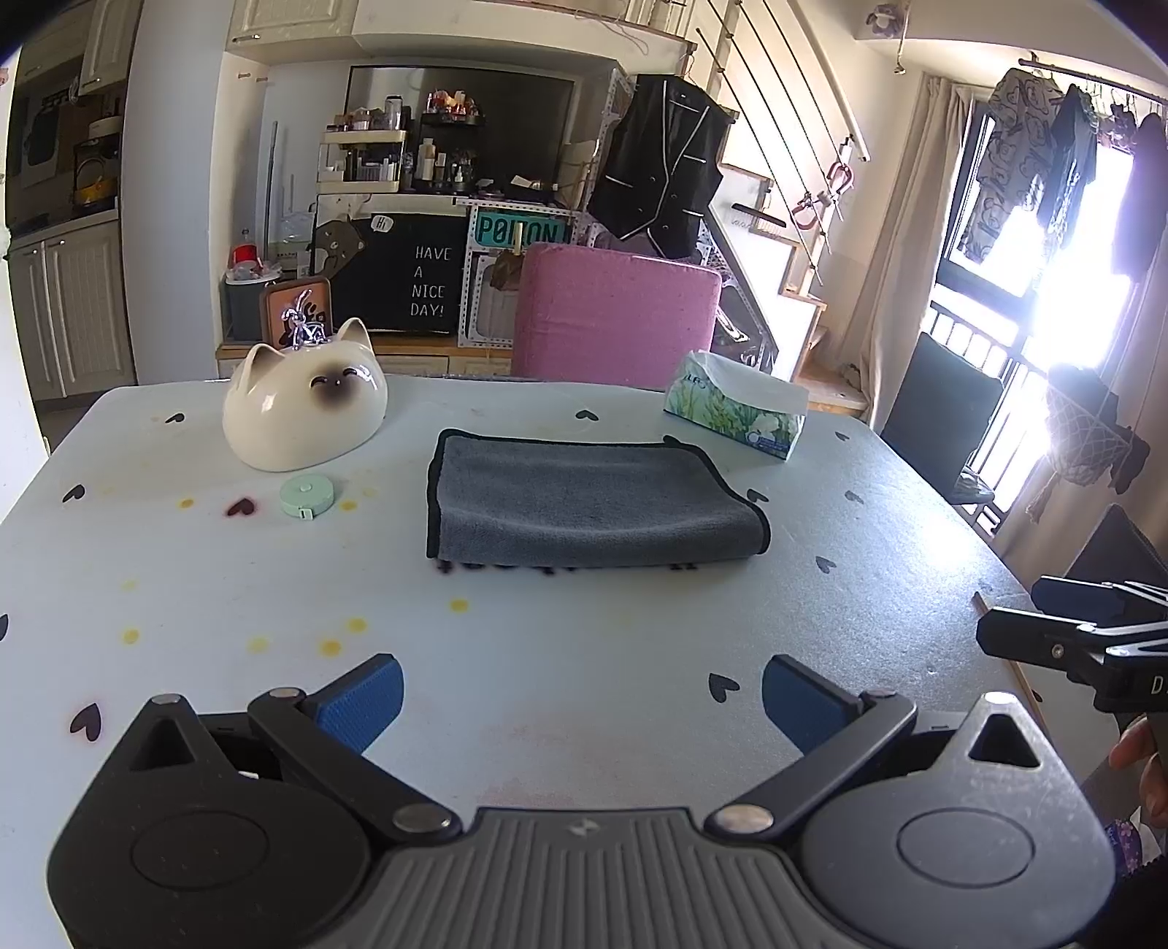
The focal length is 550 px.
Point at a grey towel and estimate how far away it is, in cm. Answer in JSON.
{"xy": [509, 502], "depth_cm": 46.4}
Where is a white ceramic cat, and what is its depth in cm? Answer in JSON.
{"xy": [306, 406], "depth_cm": 43.0}
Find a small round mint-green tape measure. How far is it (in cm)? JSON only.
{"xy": [306, 496], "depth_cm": 41.8}
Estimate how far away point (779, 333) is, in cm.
223.3
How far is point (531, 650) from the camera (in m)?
0.359
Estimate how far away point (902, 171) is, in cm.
207.7
